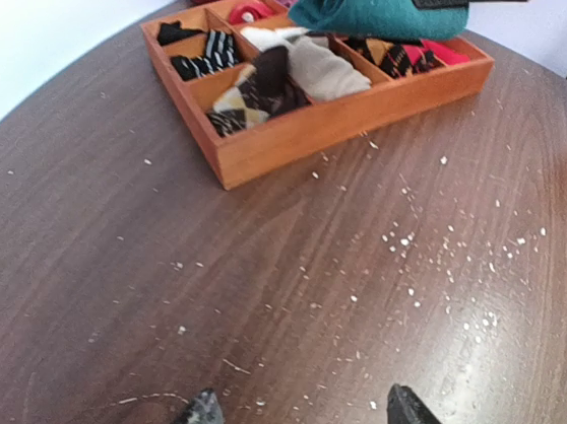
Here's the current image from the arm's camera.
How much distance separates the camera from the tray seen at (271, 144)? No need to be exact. ~26 cm
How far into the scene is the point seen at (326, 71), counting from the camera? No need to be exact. ~27 cm
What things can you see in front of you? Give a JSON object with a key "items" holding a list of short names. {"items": ["divided wooden box", "folded fabric items", "teal fabric item", "dark brown wooden surface", "small pale crumbs", "gripper fingertips"]}
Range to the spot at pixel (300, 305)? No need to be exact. ~22 cm
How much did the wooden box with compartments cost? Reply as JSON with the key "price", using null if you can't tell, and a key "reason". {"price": null, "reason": "The photo doesn't show what the box cost."}
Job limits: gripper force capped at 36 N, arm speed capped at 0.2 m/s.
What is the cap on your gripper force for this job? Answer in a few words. 36 N
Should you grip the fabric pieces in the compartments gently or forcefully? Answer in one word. Gently
